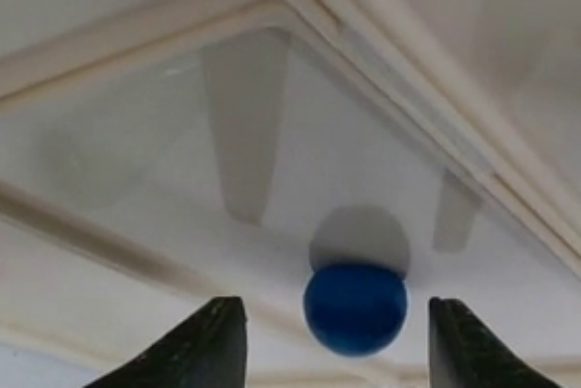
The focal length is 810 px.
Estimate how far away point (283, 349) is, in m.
0.21
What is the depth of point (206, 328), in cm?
12.3
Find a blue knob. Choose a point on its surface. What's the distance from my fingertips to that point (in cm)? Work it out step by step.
Where the fingertips would meet: at (330, 313), depth ≈ 14.9 cm
Blue knob: at (353, 306), depth ≈ 14.6 cm
Forward = object depth − fingertip depth = 14.6 − 14.9 = -0.3 cm
Right of the fingertips ≈ 0.4 cm
Down from the fingertips ≈ -0.2 cm
Straight-line distance = √(forward² + right² + down²) = √((-0.3)² + 0.4² + (-0.2)²) = 0.5 cm
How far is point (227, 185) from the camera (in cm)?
11.9
